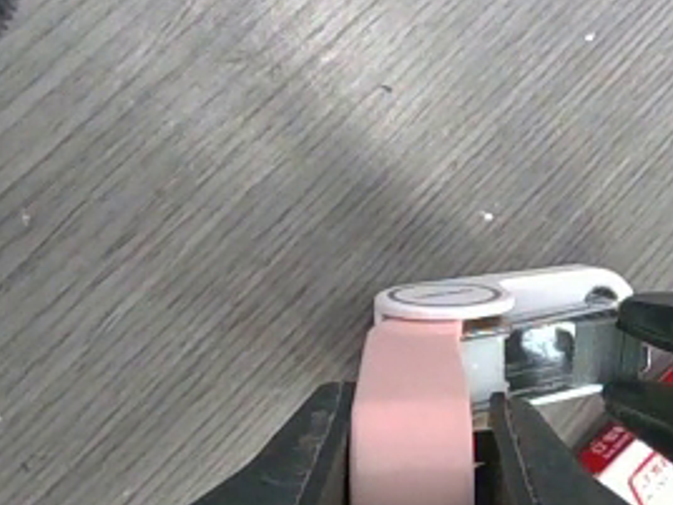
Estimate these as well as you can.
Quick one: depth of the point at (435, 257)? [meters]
0.196 m
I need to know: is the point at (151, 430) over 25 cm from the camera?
no
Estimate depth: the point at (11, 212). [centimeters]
16.2 cm
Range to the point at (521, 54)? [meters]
0.200 m
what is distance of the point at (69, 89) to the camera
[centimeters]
16.4 cm
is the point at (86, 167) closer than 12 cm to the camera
no
